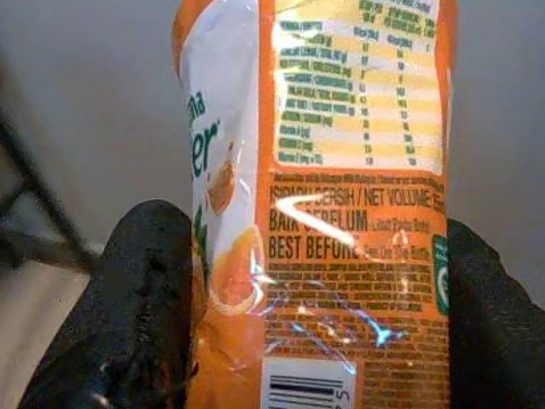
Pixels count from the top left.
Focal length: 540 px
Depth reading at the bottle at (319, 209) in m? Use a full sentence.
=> The bottle at (319, 209) appears at a camera distance of 0.064 metres.
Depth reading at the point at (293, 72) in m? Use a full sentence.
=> The point at (293, 72) appears at a camera distance of 0.067 metres.
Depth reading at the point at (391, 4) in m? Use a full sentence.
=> The point at (391, 4) appears at a camera distance of 0.071 metres.
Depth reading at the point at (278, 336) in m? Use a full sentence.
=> The point at (278, 336) appears at a camera distance of 0.061 metres.
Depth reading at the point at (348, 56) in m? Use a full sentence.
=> The point at (348, 56) appears at a camera distance of 0.068 metres.
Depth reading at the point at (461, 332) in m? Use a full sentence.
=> The point at (461, 332) appears at a camera distance of 0.069 metres.
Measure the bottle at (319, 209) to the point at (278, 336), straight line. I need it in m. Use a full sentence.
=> Going straight from the bottle at (319, 209) to the point at (278, 336) covers 0.015 metres.
